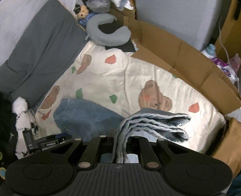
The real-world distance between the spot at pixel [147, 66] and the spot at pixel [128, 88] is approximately 18.2 cm.
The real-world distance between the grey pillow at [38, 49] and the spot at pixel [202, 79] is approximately 94.9 cm.
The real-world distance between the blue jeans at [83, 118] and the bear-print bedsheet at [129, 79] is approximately 33.3 cm.
